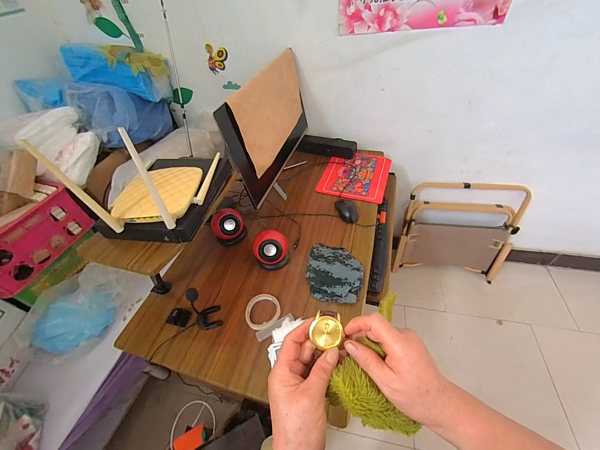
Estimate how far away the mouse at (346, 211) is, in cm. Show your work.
Opposite edges: (346, 199), (346, 223)
Actual size ≈ 8.3 cm
Apparent size = 223 - 199 = 24 px
Focal length ≈ 250 px
Depth = focal length * actual size / apparent size = 250 * 8.3 / 24 = 86.5 cm
